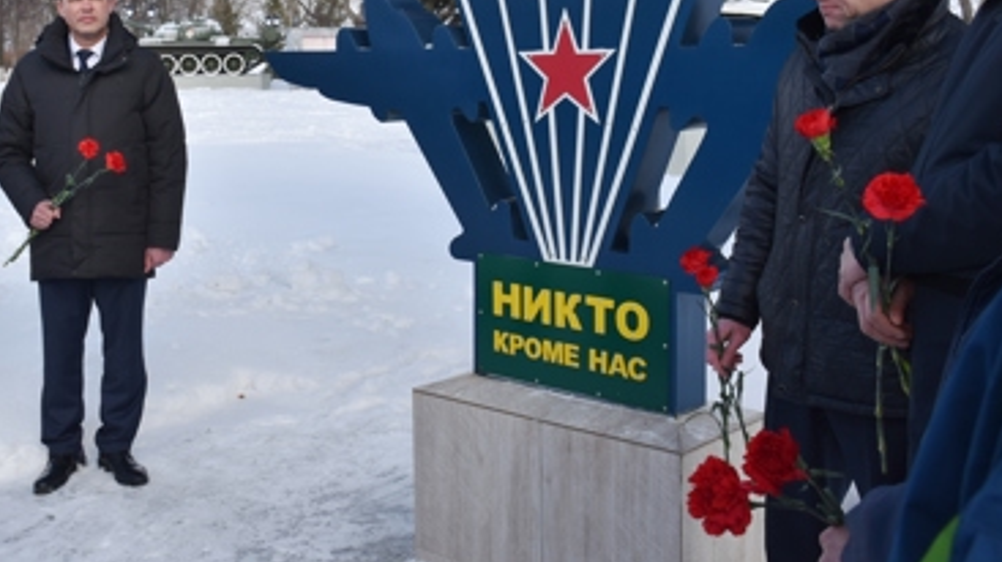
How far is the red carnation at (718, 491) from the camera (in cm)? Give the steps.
Endpoints: (714, 455), (715, 537)
Physical size ~ 11.8 cm
Size in pixels = sqrt((715 - 714)**2 + (537 - 455)**2) = 82 px
Focal length ~ 1170 px
Distance from the camera = focal length * physical size / size in pixels = 1170 * 11.8 / 82 = 168.4 cm
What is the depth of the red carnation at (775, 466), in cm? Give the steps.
Endpoints: (775, 430), (775, 496)
Physical size ~ 9.8 cm
Size in pixels = 496 - 430 = 66 px
Distance from the camera = focal length * physical size / size in pixels = 1170 * 9.8 / 66 = 173.7 cm
